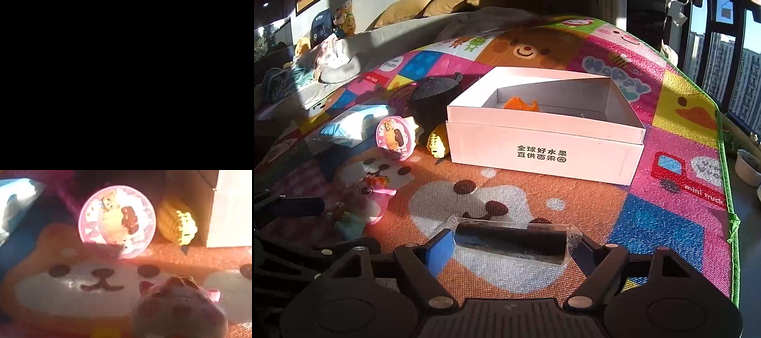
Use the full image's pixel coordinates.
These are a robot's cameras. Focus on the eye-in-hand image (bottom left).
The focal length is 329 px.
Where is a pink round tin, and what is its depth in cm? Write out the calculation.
Location: (117, 222)
Endpoints: (83, 205), (153, 233)
Span in the image = √((153 - 83)² + (233 - 205)²) = 75 px
Physical span ≈ 5.5 cm
Depth = focal length × physical span / span in the image = 329 × 5.5 / 75 = 24.1 cm
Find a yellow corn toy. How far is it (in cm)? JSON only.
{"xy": [178, 221], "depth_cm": 25.1}
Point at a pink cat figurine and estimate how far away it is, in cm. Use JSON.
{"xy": [180, 333], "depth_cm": 14.9}
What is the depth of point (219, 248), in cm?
27.0
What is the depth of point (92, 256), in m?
0.24
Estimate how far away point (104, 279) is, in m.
0.23
